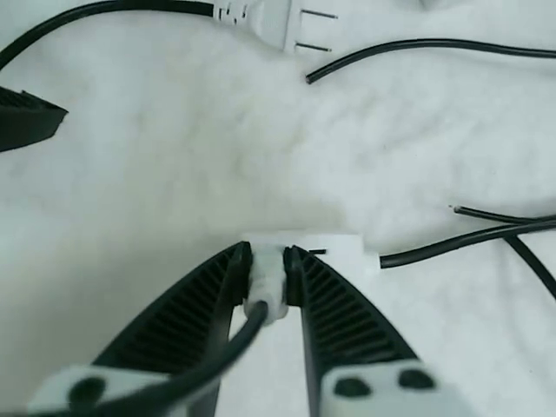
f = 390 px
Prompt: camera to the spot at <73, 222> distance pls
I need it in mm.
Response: around 158 mm

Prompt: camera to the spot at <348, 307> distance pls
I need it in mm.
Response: around 103 mm

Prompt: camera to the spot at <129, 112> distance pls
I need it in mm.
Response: around 164 mm

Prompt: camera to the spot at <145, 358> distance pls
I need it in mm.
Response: around 85 mm

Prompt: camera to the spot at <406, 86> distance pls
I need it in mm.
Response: around 177 mm

